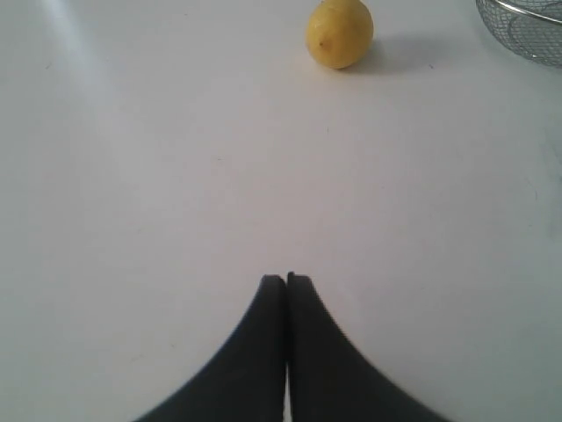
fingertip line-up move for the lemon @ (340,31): right: 0.047 meters; up: 0.070 meters
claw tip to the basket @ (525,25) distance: 0.346 meters
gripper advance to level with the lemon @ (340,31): 0.270 meters
